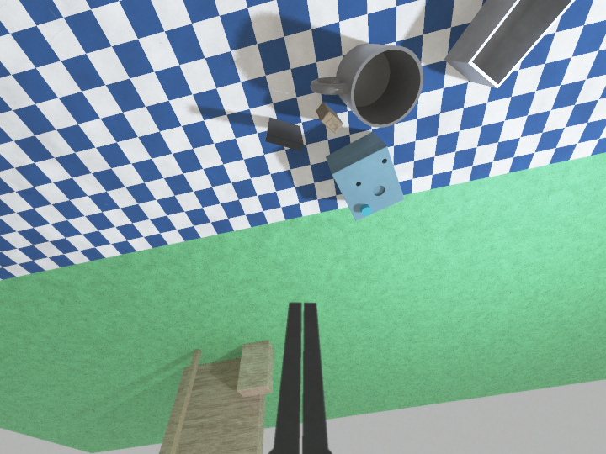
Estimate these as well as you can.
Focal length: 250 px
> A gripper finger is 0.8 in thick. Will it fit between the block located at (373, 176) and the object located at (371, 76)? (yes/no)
yes
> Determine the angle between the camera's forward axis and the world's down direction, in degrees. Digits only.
38
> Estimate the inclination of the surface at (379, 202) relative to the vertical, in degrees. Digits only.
90
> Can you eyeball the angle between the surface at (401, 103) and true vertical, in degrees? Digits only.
0
